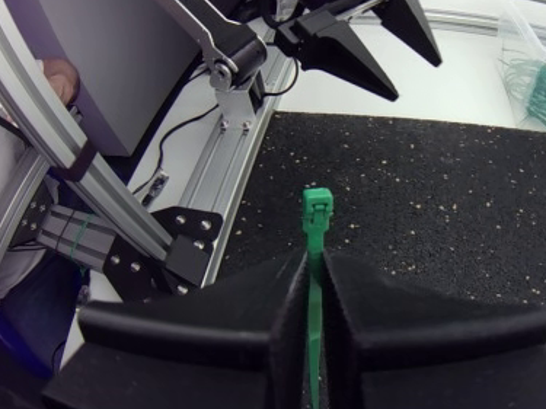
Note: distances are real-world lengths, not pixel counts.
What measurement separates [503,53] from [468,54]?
0.310 feet

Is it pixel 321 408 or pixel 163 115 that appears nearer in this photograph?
pixel 321 408

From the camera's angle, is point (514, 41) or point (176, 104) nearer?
point (514, 41)

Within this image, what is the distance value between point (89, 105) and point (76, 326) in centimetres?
129.6

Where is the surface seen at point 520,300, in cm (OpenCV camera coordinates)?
(28.4, 12.4, 29.8)

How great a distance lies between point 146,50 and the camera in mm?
1552

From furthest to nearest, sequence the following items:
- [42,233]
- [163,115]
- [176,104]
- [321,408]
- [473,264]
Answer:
[163,115] → [176,104] → [42,233] → [473,264] → [321,408]

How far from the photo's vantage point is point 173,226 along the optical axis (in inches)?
16.63

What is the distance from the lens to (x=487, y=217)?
0.366 metres

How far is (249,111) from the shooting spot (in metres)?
0.500

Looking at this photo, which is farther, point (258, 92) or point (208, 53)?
point (258, 92)

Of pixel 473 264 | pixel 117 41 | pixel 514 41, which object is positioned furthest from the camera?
pixel 117 41

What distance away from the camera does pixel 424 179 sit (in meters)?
0.418

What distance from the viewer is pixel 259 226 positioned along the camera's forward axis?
43.7 centimetres

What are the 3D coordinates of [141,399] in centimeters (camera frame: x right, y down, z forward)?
(-1.7, 2.4, 3.3)

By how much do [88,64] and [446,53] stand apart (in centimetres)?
141.2

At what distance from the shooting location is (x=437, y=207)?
1.285ft

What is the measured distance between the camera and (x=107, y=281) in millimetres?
449

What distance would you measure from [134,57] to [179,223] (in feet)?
4.747

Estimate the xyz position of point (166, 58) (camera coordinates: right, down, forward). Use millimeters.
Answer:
(-643, -822, 1726)

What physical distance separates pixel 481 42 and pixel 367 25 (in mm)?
280

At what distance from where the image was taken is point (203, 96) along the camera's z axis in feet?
2.092

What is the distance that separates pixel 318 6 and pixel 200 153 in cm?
35.1
